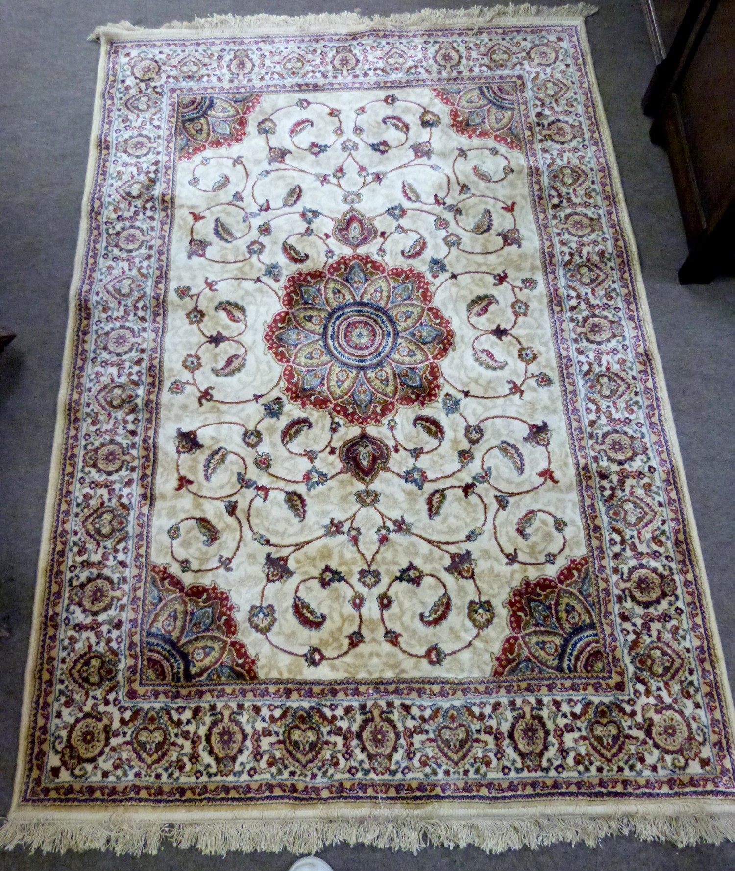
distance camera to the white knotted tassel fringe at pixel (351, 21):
2.78 metres
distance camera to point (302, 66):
2.73 metres
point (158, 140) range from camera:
2.64 metres
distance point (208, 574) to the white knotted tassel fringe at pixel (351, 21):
1.79 metres
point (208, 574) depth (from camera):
2.17 metres
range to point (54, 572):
2.17 metres
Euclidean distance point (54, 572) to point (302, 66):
1.68 metres
